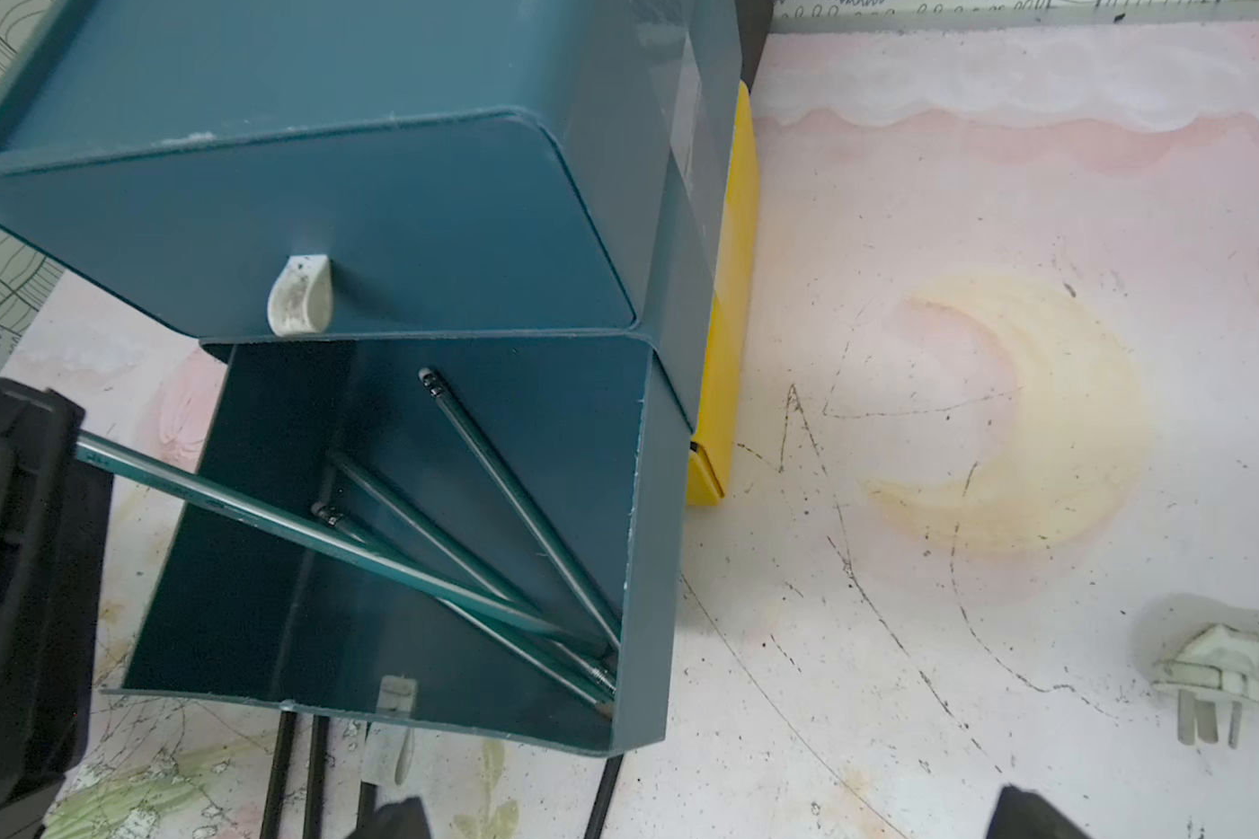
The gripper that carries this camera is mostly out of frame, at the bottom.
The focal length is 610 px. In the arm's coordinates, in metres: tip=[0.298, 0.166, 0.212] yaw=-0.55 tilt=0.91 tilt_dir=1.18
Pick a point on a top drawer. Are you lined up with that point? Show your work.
Top drawer: pixel (408, 220)
Spot straight below the gripper: (790, 800)
Offset right in the image ~ -0.076 m
Offset up in the image ~ 0.128 m
Image right, in the arm's axes = (cos(yaw), sin(yaw)) = (cos(-0.55), sin(-0.55)) = (0.853, -0.523)
Image up, in the arm's axes = (-sin(yaw), cos(yaw)) = (0.523, 0.853)
Move = offset right * image right + offset up * image up = -0.076 * (0.853, -0.523) + 0.128 * (0.523, 0.853) = (0.002, 0.149) m
Goal = tip + move = (0.298, 0.166) + (0.002, 0.149) = (0.300, 0.315) m
Length of the move = sqrt(0.002**2 + 0.149**2) = 0.149 m
Lined up (within 0.02 m)? 0.149 >= 0.02, so no
